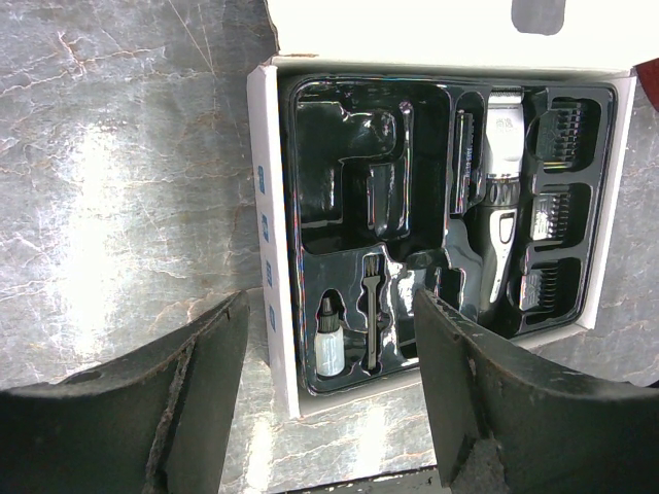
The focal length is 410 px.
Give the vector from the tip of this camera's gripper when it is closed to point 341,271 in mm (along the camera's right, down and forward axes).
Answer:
(5, -5, 96)

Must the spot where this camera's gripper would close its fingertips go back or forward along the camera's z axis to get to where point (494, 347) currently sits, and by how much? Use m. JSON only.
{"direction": "back", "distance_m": 0.059}

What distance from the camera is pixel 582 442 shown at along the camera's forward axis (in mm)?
53

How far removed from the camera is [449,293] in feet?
0.948

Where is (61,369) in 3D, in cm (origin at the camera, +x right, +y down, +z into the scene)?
(-17.0, 7.6, 24.8)

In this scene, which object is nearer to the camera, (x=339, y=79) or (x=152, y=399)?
(x=152, y=399)

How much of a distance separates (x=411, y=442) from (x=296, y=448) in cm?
11.8

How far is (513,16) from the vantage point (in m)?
0.237

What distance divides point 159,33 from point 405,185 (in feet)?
0.585

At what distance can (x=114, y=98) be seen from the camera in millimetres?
223

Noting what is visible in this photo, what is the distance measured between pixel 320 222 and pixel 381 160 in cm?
6.1

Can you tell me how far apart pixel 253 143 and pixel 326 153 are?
0.050 metres

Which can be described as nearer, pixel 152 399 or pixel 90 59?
pixel 152 399

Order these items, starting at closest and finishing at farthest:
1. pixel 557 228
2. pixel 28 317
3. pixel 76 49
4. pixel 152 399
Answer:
pixel 152 399, pixel 76 49, pixel 28 317, pixel 557 228

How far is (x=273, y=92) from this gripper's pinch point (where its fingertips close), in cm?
10.8

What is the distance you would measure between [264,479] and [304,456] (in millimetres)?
36

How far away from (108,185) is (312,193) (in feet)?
0.401

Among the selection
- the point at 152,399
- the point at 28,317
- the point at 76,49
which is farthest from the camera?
the point at 28,317

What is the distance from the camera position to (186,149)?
0.244m

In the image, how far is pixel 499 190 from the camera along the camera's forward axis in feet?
0.923

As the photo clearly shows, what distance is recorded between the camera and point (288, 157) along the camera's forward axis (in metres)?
0.212

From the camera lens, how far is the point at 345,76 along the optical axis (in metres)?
0.218

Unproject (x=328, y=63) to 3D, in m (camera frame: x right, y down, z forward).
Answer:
(-0.003, -0.096, 0.209)

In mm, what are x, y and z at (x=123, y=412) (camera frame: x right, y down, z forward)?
(-32, 25, 60)

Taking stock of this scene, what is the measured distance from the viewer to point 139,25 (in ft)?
0.717

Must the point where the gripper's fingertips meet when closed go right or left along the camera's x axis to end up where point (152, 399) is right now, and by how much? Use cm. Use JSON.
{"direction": "left", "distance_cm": 3.0}

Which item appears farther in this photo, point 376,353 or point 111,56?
point 376,353
